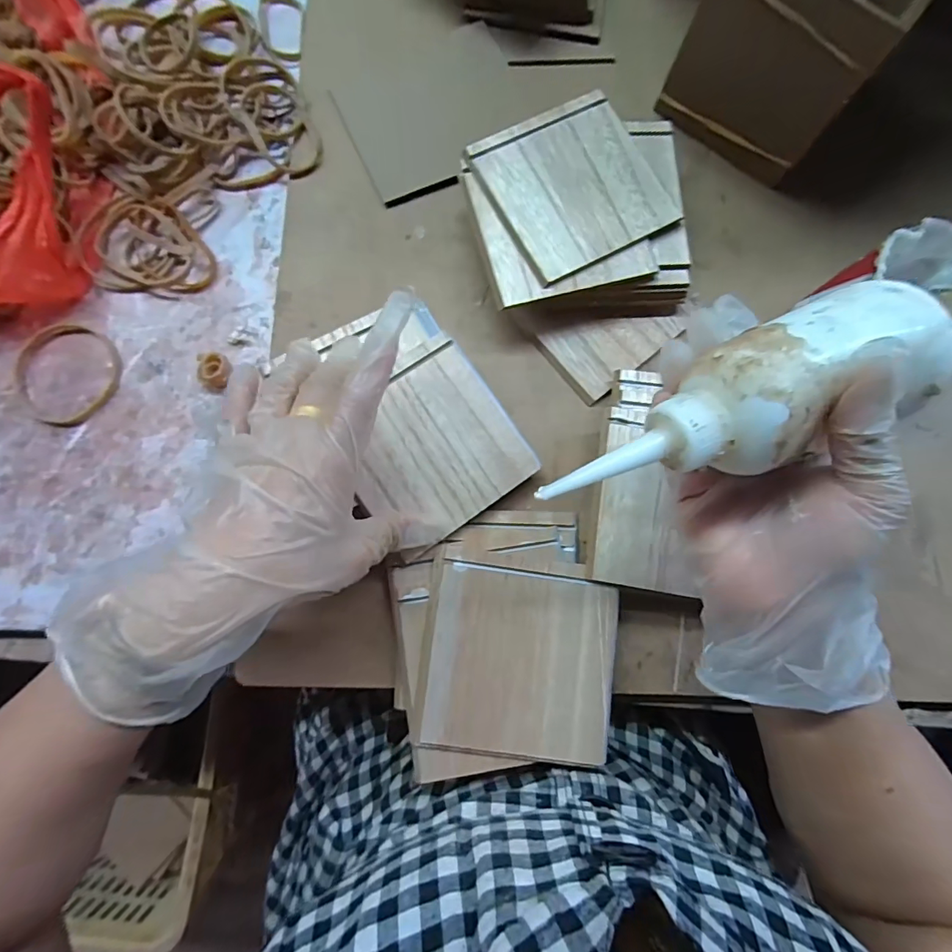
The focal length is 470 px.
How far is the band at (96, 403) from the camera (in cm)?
30.8
